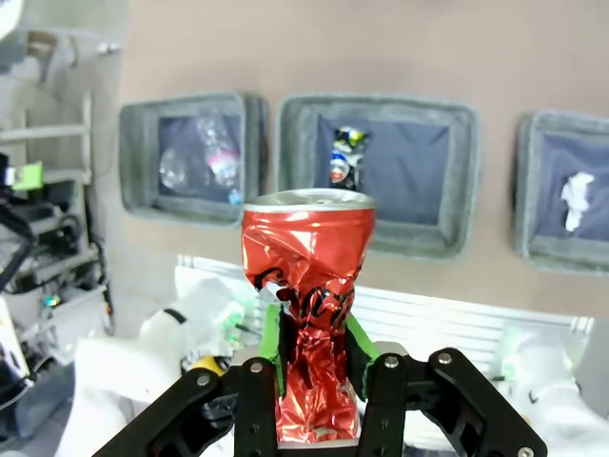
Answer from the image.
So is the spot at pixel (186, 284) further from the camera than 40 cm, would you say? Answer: yes
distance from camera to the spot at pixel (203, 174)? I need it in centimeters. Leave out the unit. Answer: 64.0
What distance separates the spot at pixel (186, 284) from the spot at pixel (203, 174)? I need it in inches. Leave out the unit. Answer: 14.8
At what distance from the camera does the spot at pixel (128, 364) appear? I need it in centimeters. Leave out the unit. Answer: 54.9
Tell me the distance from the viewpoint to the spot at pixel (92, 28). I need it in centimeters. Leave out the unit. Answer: 171.6
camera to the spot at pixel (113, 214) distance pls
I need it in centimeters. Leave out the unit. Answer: 198.5
